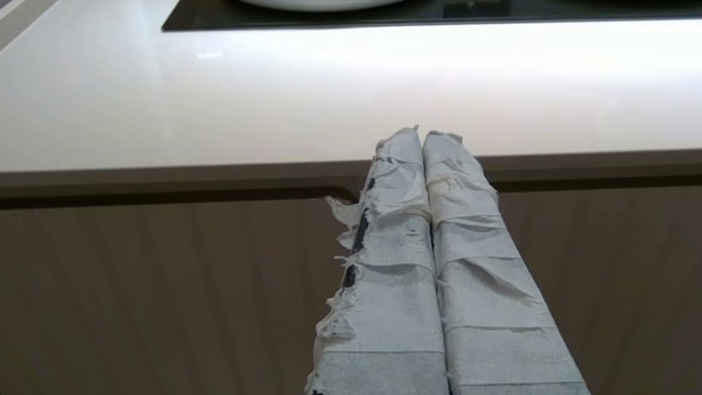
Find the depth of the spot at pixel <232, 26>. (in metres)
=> Around 0.686 metres
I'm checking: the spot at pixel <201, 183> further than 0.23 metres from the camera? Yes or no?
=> Yes
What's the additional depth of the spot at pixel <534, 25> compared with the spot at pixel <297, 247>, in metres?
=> Around 0.155 metres
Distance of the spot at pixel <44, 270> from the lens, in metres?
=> Around 0.536 metres
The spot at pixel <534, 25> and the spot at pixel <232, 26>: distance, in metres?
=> Around 0.360 metres
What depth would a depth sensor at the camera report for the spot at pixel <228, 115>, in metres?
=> Around 0.527 metres
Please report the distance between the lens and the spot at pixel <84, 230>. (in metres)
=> Around 0.503 metres
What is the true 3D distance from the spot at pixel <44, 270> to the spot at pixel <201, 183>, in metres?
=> Around 0.179 metres
